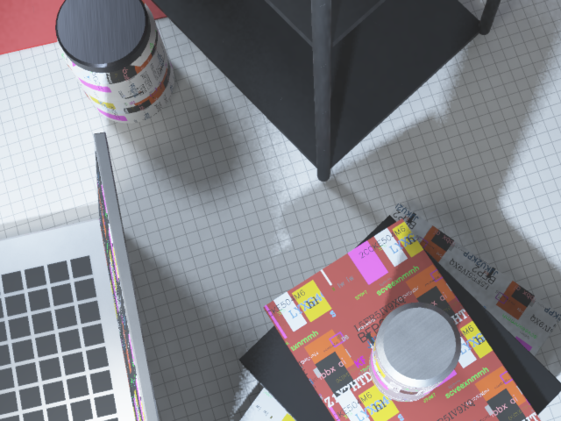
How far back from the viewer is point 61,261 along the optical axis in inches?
34.39

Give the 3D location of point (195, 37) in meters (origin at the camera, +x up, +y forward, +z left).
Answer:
(0.149, 0.920, 0.074)

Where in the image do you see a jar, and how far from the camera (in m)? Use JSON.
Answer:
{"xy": [116, 57], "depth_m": 0.794}

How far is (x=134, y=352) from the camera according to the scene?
2.163 feet

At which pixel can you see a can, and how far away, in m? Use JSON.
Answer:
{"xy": [414, 351], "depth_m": 0.658}

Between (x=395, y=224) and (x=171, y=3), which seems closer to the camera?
(x=395, y=224)

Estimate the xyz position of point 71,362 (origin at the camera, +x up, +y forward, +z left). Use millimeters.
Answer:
(-121, 853, 166)

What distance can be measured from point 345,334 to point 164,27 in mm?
325

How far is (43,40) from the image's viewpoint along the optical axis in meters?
0.934

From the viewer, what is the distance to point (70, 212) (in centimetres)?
89.7

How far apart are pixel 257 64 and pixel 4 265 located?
26.8 centimetres

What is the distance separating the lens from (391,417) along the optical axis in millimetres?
780

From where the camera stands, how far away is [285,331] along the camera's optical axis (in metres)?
0.799

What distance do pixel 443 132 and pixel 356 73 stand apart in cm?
8.9

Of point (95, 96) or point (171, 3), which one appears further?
point (171, 3)

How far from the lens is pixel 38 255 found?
2.876ft

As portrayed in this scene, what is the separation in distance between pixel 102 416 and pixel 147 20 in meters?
0.309

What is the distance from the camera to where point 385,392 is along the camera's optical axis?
76.1 centimetres
